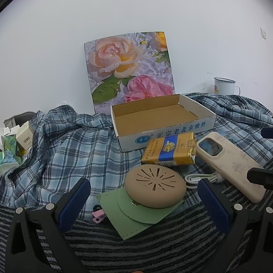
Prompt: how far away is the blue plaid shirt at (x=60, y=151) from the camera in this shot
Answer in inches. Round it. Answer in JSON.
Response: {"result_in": 10}

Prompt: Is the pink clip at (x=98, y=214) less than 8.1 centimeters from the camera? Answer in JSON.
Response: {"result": false}

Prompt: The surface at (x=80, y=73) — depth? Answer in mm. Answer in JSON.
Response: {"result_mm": 416}

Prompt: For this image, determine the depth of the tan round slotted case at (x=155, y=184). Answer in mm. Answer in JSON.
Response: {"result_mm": 155}

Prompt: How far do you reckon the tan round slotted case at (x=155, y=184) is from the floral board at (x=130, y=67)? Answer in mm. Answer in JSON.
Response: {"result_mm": 393}

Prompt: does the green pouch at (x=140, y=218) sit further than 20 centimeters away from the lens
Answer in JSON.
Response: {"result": false}

